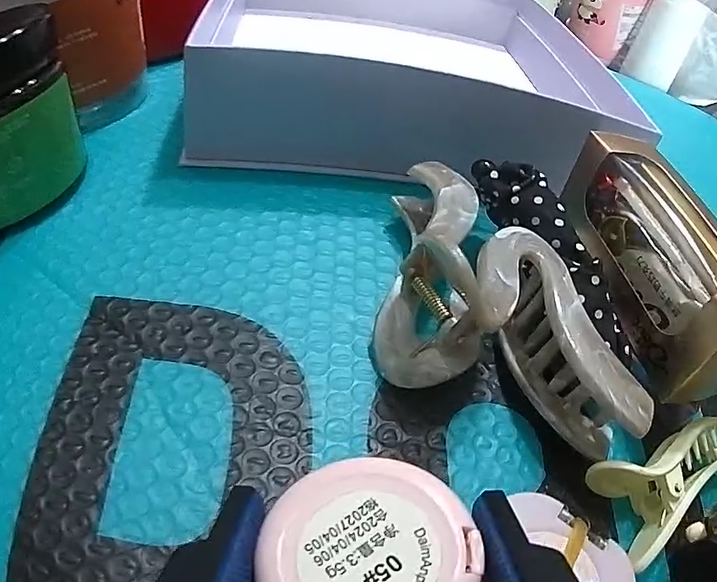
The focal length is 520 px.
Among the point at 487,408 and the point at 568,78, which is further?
the point at 568,78

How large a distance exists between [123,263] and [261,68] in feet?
0.299

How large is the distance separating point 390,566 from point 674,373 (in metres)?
0.119

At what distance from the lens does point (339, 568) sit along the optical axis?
0.302ft

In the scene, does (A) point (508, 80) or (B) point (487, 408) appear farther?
(A) point (508, 80)

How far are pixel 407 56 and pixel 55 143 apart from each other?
24.2cm

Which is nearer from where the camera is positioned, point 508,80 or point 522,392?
point 522,392

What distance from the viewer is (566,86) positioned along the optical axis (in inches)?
12.01

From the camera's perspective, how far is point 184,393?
145mm

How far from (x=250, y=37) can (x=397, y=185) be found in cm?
17.7

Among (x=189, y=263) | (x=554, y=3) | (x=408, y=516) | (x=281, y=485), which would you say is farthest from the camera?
(x=554, y=3)

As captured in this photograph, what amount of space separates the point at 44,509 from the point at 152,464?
0.034 meters

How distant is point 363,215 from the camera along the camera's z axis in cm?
21.4

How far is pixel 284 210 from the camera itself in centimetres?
20.8

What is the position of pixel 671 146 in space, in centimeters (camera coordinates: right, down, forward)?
(25.3, -12.7, 35.7)

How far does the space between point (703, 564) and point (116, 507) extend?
0.562 feet

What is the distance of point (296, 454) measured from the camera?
5.46 inches

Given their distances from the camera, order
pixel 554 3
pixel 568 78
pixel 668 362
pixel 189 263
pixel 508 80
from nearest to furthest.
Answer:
pixel 668 362 < pixel 189 263 < pixel 568 78 < pixel 508 80 < pixel 554 3

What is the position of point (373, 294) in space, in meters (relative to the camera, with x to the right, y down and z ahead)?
(0.005, 0.001, 0.185)

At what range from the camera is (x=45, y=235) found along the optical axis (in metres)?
0.179

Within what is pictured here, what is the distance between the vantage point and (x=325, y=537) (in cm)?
9.7

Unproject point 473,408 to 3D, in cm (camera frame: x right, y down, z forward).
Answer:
(3.7, 3.7, 16.0)

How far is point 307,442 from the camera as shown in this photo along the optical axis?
0.465 feet
